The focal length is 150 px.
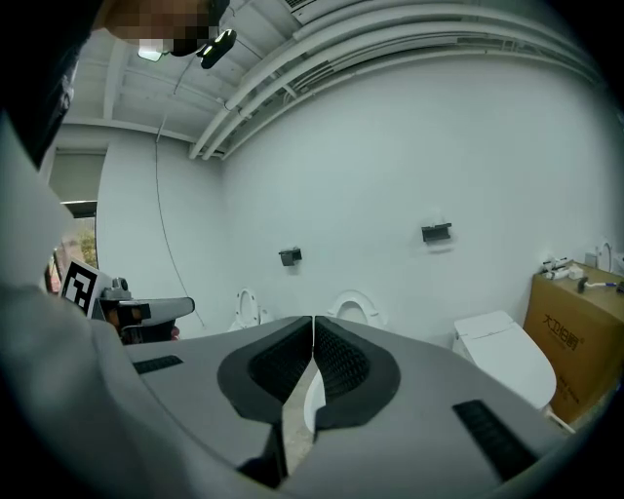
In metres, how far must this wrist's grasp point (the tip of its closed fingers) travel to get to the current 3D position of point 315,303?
1.294

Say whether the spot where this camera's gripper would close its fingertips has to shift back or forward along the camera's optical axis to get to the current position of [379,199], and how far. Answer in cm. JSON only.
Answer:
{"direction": "forward", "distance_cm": 84.9}

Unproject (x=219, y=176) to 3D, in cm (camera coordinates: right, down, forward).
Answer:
(-138.3, -102.8, 186.9)

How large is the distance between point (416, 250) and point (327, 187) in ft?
2.656

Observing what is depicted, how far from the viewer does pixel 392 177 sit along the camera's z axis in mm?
893

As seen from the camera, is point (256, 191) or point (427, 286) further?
point (256, 191)

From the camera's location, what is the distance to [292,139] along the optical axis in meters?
1.235

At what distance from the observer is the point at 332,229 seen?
1.152m

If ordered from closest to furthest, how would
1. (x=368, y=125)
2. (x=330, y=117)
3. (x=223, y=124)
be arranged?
(x=368, y=125) < (x=330, y=117) < (x=223, y=124)

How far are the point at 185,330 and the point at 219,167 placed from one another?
2.253m

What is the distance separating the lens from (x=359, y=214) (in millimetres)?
1039

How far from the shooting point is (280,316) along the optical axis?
1.559 meters

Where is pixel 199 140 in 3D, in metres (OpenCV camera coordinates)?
(-1.324, -1.227, 1.251)

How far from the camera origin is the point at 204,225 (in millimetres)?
1640

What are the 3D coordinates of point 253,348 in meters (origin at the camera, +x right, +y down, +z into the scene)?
(-0.031, 0.054, 0.066)

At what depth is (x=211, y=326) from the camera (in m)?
1.496

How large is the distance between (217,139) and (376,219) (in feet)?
6.376

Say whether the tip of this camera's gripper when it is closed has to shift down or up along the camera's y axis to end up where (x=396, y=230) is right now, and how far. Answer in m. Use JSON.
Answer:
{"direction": "up", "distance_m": 0.160}

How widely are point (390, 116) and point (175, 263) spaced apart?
2.462 m

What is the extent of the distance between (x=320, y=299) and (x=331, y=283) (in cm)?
20.2

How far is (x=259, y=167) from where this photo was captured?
1.480 m

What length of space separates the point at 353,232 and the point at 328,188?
15.87 inches

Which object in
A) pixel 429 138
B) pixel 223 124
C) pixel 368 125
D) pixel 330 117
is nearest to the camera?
pixel 429 138

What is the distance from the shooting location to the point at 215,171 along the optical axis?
181.5cm

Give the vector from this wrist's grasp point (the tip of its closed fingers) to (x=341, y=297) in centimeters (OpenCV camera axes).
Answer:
(17.9, 25.9, 75.2)

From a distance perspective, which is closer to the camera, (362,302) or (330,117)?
(362,302)
